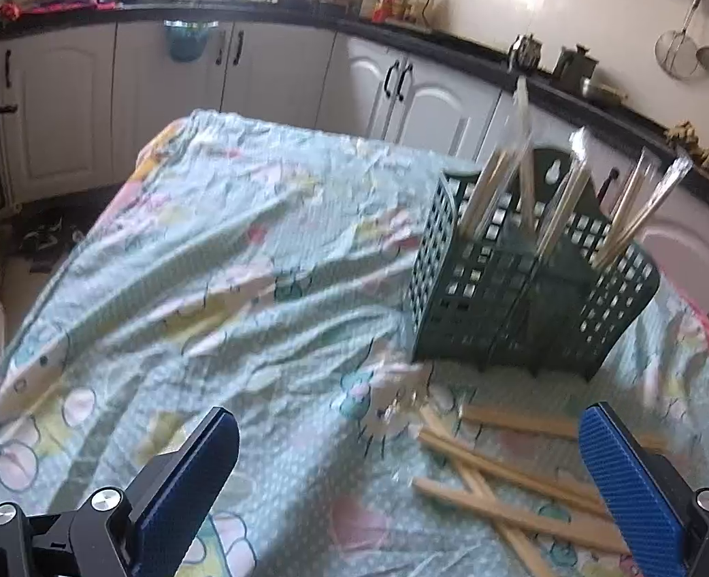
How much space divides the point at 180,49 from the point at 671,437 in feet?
4.822

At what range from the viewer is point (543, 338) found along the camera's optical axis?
29.6 cm

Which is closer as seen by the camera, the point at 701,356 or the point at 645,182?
the point at 645,182

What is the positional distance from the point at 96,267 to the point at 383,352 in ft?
0.808

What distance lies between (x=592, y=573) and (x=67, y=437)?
1.050ft

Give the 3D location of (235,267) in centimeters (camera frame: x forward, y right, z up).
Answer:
(34.2, -10.0, 1.8)

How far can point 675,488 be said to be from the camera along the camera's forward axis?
0.060 m

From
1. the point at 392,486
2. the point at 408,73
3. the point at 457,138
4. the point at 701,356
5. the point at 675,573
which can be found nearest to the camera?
the point at 675,573

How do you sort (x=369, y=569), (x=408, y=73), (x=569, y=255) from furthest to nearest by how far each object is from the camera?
(x=408, y=73), (x=569, y=255), (x=369, y=569)

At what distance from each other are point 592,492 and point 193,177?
1.631 feet

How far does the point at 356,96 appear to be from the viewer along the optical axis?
138.8 centimetres

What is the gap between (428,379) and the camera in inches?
11.37

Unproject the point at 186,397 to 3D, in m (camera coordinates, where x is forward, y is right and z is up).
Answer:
(0.237, -0.104, -0.065)

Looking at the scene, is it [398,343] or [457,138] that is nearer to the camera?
[398,343]

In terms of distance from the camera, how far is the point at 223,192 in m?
0.441

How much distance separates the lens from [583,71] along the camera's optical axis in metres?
1.082

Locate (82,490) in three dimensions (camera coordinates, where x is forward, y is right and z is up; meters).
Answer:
(0.170, -0.148, -0.104)

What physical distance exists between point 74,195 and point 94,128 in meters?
0.254

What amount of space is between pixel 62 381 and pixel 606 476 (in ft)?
0.944

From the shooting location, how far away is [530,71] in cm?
115.9

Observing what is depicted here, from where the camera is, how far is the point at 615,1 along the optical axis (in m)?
0.974

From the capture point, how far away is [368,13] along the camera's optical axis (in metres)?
1.631

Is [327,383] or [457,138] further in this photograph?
[457,138]
